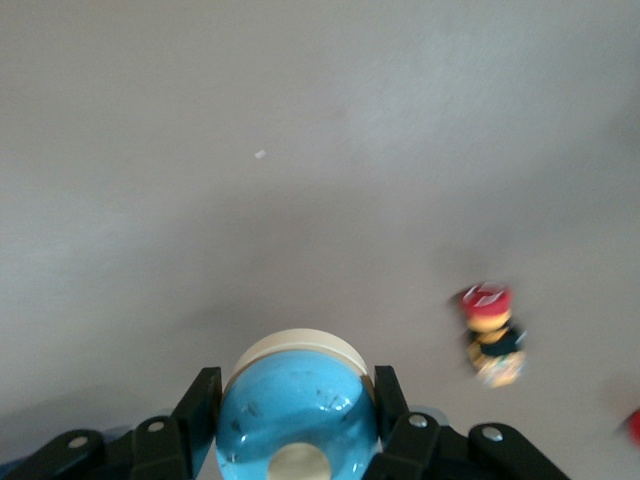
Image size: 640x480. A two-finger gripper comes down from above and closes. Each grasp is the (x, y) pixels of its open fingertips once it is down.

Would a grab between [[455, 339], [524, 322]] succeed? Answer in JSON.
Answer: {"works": true}

